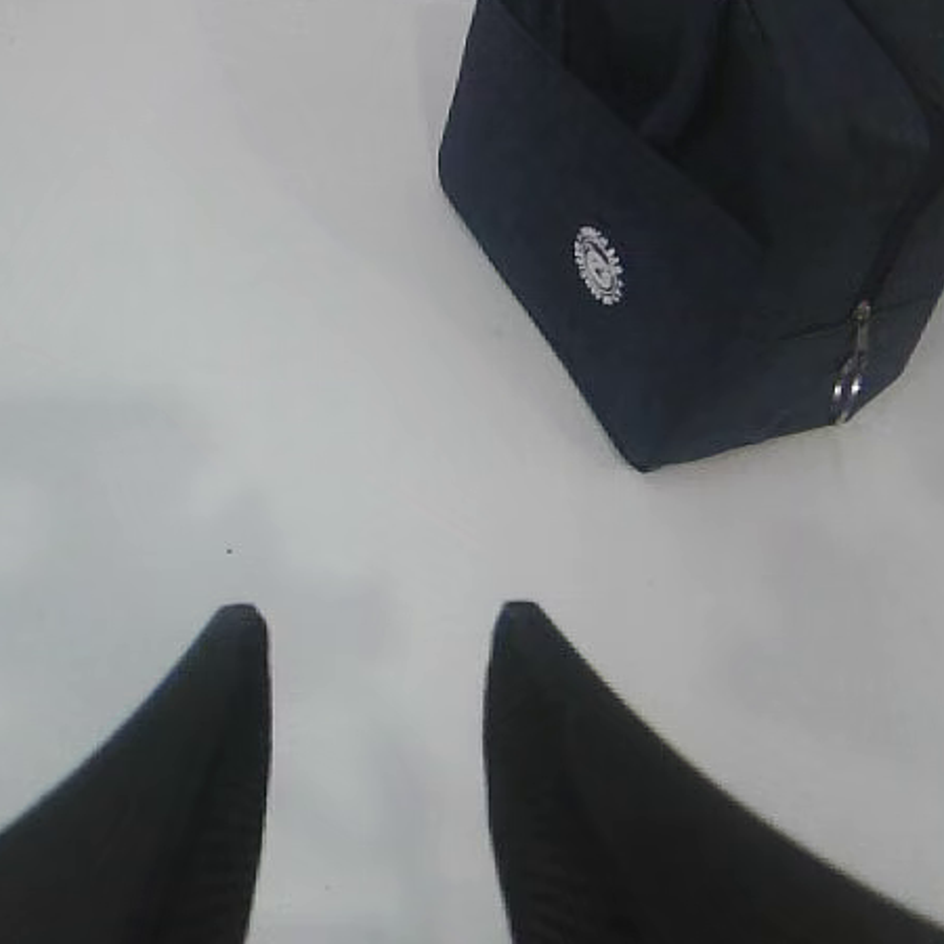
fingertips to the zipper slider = 28.3 cm
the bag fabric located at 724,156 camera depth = 30.6 cm
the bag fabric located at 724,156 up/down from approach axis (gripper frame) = 3.2 cm up
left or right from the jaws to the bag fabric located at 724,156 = right
